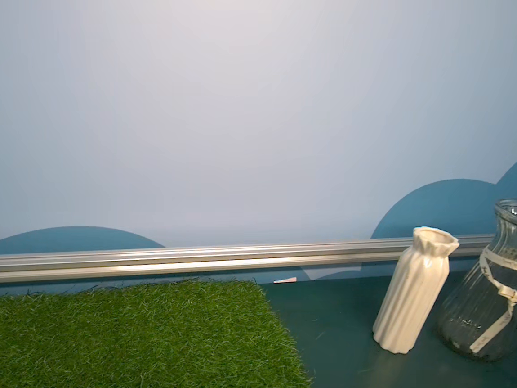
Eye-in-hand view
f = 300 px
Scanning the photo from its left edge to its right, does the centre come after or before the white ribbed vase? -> before
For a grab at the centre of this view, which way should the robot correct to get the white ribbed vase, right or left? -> right
